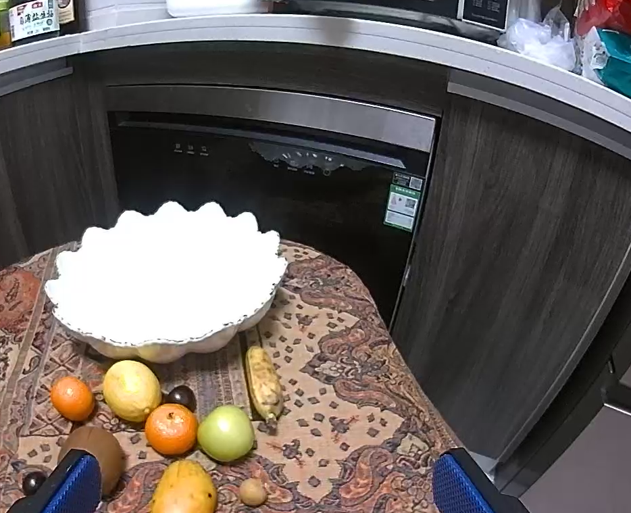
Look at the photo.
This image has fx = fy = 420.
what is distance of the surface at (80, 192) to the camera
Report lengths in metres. The surface at (80, 192) sits about 0.756 m away.
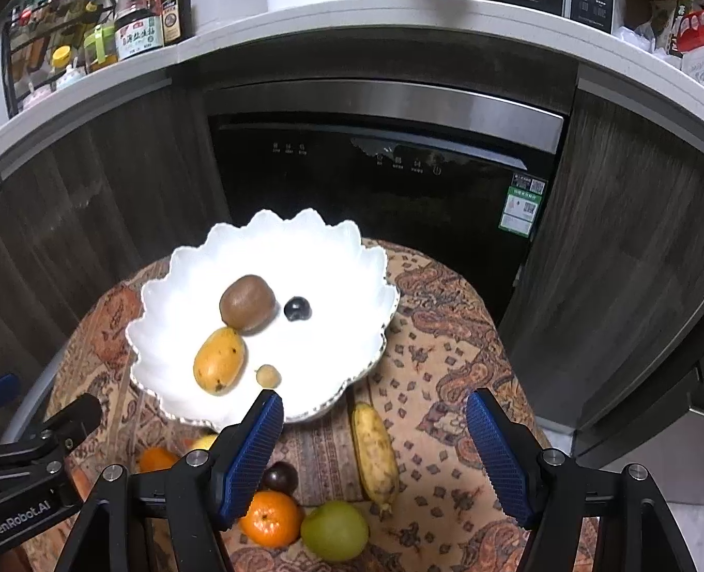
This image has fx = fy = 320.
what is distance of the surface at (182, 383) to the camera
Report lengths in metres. The surface at (182, 383) sits about 0.280 m away.
